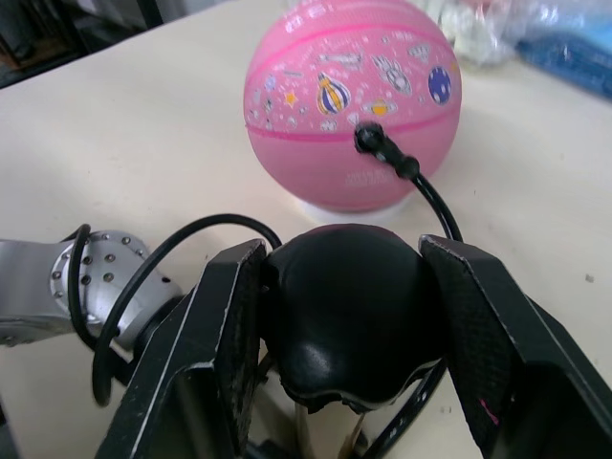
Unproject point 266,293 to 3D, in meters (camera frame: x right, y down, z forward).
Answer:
(-0.009, 0.016, 0.089)

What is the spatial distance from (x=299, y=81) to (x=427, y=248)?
7.81 inches

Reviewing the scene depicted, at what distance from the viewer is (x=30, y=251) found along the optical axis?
220 millimetres

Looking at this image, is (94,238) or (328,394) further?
(94,238)

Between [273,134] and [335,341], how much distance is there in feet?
0.740

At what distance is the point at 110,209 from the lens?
388mm

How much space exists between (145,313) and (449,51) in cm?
28.6

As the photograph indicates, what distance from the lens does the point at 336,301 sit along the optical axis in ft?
0.259

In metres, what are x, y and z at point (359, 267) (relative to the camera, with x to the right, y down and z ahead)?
(0.012, 0.009, 0.084)

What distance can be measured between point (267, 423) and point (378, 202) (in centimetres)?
18.3

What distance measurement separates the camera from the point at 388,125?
0.255 metres

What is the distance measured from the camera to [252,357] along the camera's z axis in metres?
0.079

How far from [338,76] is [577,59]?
15.12 inches

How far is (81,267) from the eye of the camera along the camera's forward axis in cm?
22.0

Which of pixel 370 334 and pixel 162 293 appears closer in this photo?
pixel 370 334

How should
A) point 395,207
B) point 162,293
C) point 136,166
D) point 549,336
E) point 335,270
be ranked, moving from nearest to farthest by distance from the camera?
point 549,336
point 335,270
point 162,293
point 395,207
point 136,166

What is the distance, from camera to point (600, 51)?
16.94 inches

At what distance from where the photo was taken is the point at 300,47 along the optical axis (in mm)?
260

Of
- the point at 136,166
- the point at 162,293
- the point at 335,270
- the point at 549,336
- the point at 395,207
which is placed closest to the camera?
the point at 549,336

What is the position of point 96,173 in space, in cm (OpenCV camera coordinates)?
(-24.6, -6.2, 43.4)

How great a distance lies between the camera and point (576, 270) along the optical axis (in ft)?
0.934

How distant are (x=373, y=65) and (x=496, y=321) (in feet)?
0.737

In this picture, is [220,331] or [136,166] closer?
[220,331]
